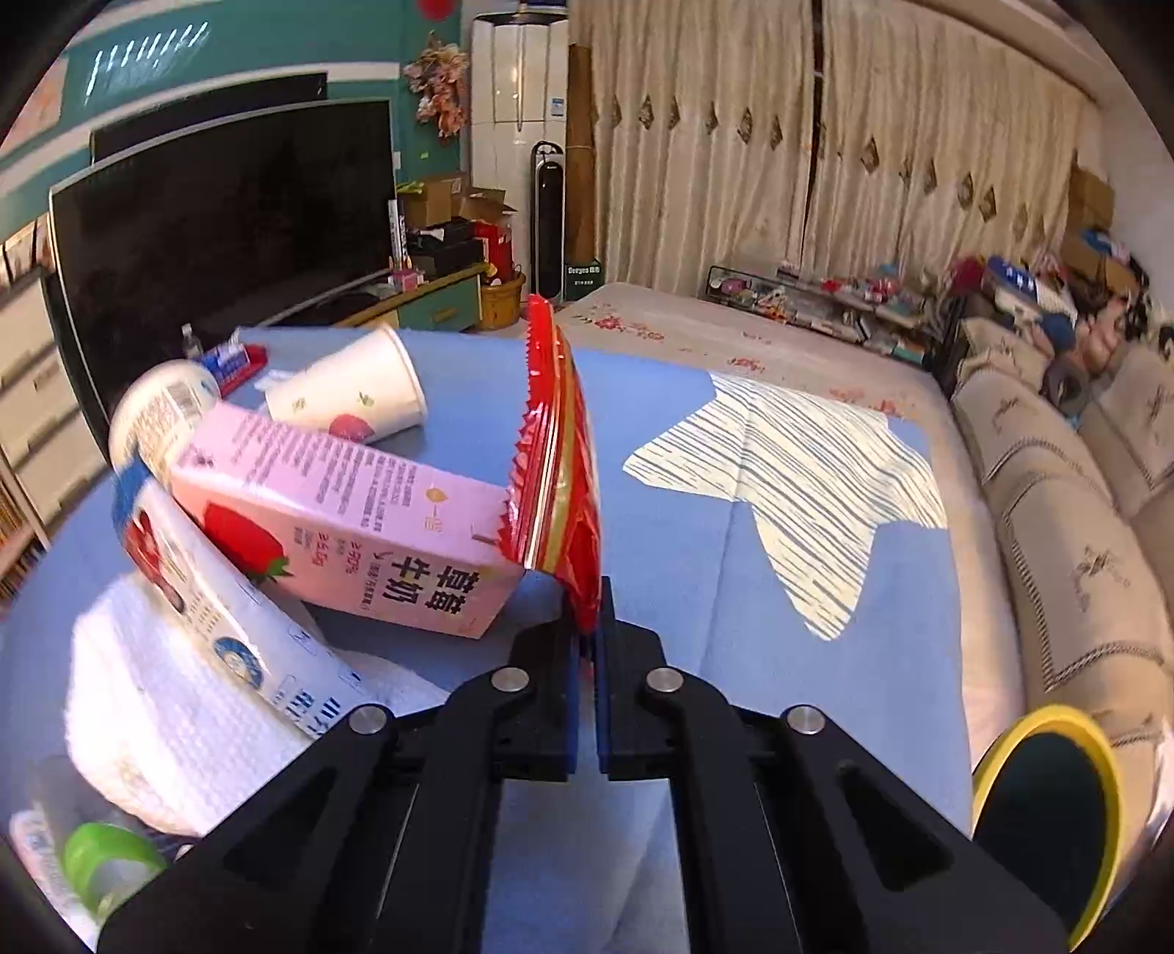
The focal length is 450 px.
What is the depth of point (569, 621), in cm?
9.9
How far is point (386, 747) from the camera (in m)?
0.060
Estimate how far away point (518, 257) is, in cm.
219.6
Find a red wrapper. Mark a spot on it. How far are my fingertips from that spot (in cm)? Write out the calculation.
Where the fingertips would meet: pixel (586, 605), depth ≈ 12.9 cm
Red wrapper: pixel (558, 441), depth ≈ 8.8 cm
Forward = object depth − fingertip depth = 8.8 − 12.9 = -4.1 cm
Right of the fingertips ≈ -0.6 cm
Down from the fingertips ≈ -4.4 cm
Total distance = √(forward² + right² + down²) = √((-4.1)² + (-0.6)² + (-4.4)²) = 6.0 cm
